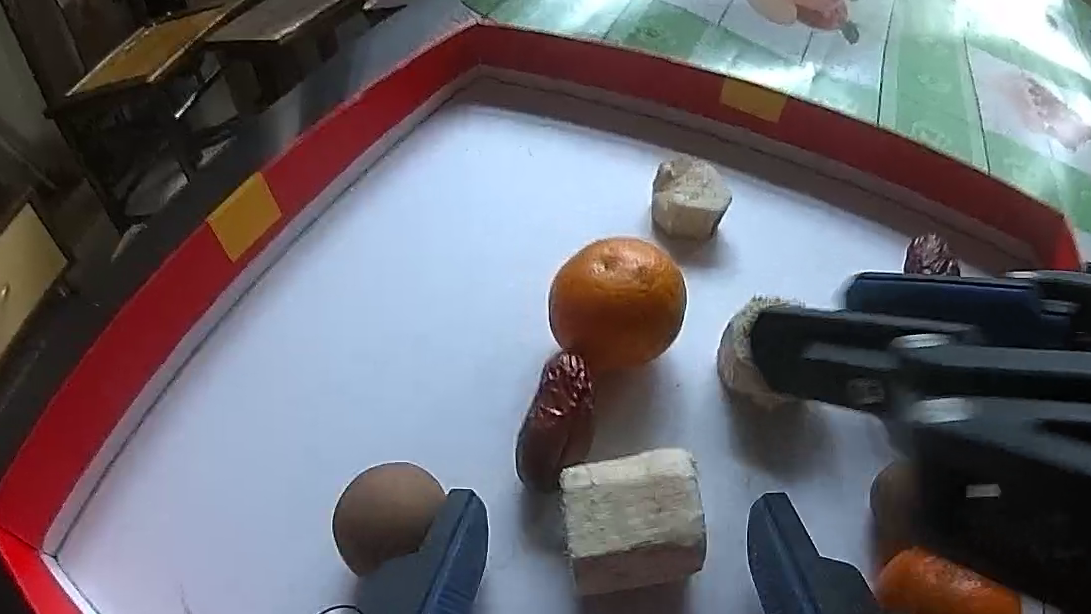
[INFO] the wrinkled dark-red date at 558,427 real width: 1.5 cm
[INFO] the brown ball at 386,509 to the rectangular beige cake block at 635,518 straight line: 5.0 cm
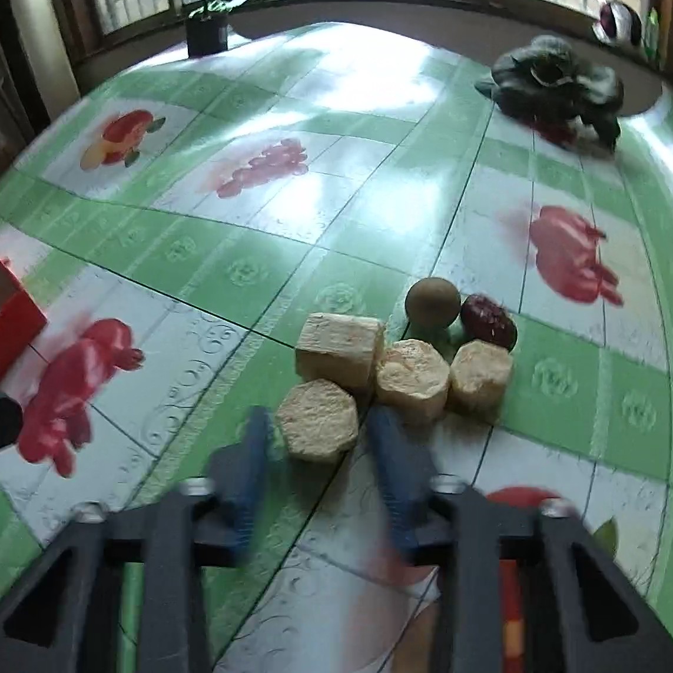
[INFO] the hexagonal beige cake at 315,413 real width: 2.5 cm
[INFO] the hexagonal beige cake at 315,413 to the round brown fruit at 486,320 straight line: 7.7 cm
